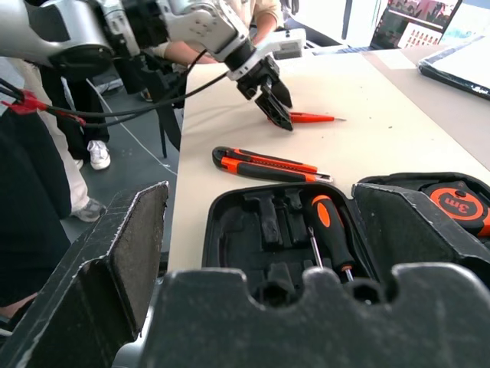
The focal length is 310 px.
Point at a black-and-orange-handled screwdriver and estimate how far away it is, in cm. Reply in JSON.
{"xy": [327, 224], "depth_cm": 28.5}
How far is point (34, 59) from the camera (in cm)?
29.4
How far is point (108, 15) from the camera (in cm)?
31.1
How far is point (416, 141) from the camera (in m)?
0.419
